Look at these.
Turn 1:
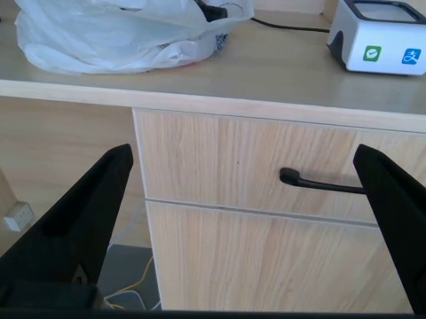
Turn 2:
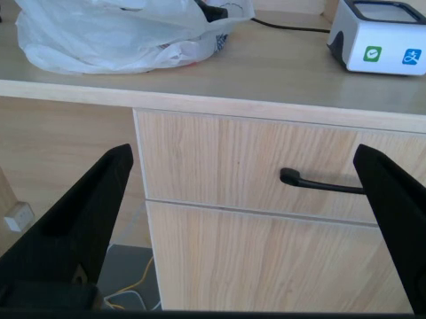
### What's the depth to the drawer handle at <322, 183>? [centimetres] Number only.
31.9

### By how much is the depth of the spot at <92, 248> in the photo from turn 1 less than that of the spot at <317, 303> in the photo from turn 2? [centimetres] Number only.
39.7

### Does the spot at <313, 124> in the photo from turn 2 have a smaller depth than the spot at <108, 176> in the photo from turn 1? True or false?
False

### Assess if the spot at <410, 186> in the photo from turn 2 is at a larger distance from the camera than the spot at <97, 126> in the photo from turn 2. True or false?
False

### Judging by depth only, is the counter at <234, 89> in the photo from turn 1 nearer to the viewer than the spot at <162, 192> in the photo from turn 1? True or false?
True

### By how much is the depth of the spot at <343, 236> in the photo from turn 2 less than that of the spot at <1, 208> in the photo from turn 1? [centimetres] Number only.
67.3

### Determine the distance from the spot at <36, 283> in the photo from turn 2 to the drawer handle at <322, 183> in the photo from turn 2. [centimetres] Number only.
30.1

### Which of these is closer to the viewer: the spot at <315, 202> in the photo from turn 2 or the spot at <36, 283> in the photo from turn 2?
spot at <36, 283> in the photo from turn 2

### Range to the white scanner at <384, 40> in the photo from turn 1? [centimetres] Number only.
31.7

